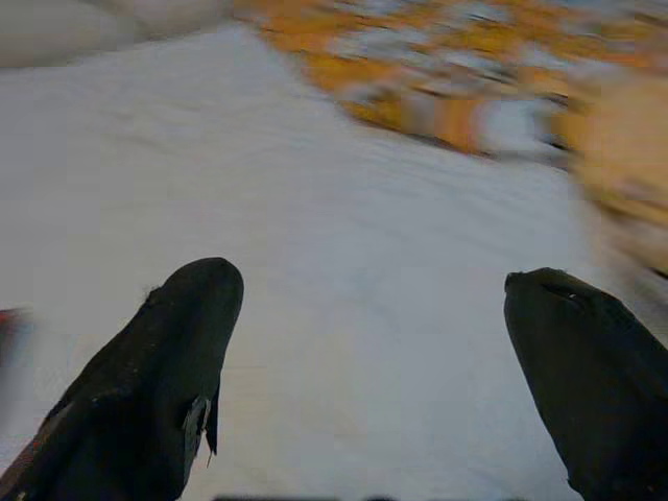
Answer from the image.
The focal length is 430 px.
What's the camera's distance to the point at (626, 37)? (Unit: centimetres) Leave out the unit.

83.0

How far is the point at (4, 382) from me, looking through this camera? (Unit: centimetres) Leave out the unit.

33.9

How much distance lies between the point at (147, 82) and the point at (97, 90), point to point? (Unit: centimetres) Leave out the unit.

10.3

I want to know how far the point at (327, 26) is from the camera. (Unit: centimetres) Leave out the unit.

101.8

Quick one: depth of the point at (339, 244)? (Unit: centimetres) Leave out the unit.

44.6

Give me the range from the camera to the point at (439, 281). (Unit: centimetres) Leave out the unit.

39.9

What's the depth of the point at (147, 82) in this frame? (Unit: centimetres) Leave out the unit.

88.9

